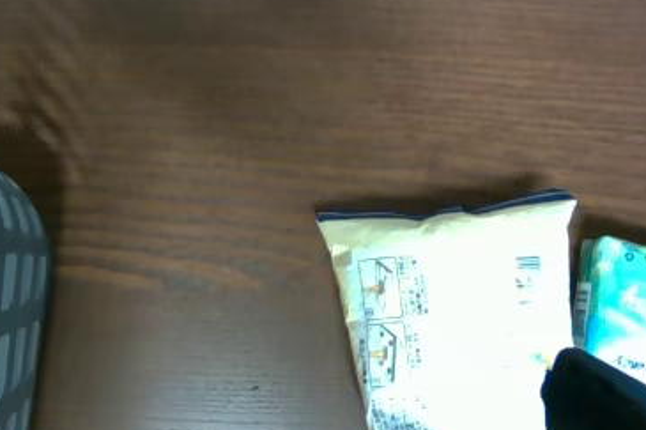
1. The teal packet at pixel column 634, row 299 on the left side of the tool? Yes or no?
No.
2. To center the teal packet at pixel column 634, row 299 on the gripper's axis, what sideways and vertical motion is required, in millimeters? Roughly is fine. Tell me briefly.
Go 192 millimetres right and 113 millimetres down.
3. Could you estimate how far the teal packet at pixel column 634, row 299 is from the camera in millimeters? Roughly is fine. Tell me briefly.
Close to 294 millimetres.
